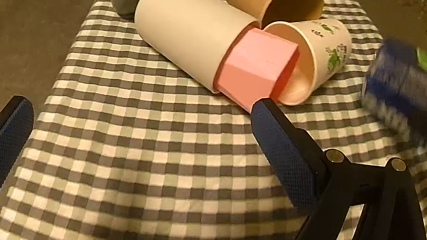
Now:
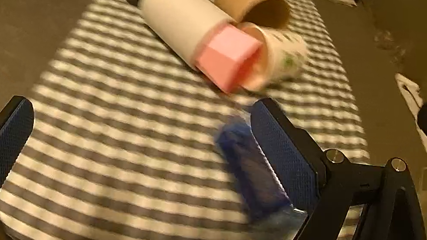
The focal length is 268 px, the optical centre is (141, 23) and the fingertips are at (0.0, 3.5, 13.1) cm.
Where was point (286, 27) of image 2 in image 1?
[319, 12]
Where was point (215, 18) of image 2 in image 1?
[233, 23]
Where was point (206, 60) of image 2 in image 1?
[231, 83]
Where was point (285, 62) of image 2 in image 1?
[330, 61]
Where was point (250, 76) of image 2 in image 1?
[288, 86]
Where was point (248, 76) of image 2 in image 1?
[286, 87]
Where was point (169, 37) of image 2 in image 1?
[178, 57]
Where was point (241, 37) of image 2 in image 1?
[272, 44]
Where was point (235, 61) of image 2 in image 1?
[272, 80]
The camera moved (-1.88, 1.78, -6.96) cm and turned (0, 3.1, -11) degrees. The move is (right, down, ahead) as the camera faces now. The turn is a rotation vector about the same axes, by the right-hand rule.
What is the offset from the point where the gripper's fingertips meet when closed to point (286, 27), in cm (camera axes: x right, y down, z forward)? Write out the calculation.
Match in image 1: (319, 12)
Lens distortion: too large to triangulate
Estimated depth: about 31.6 cm
Right of the camera: about 19.2 cm
Down from the camera: about 0.5 cm
From the fingertips = (right, down, depth) - fingertips = (19.2, 0.5, 31.6) - (0.0, 3.5, 13.1) = (19.2, -3.0, 18.5) cm
If I closed now, would that point be between the fingertips? no
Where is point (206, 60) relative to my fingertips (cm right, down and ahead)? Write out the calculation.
Match in image 1: (231, 83)
Lens distortion: small
With the camera's turn undone = (231, 83) rotated by (0, -3.1, 11) degrees = (202, 97)
Parallax in y = 97 - 60 = 37 px
Pixels from centre = 97 - 23 = 74 px
Depth = (focal length * move down - pixels from centre * move ahead) / parallax = (268 * 1.78 - 74 * (-6.96)) / 37 = (477.04 - (-515.04)) / 37 = 992.08 / 37 = 26.8 cm
Right of the camera: about 6.7 cm
Down from the camera: about 3.8 cm
From the fingertips = (right, down, depth) - fingertips = (6.7, 3.8, 26.8) - (0.0, 3.5, 13.1) = (6.7, 0.3, 13.7) cm
If I closed now, would that point be between the fingertips? no
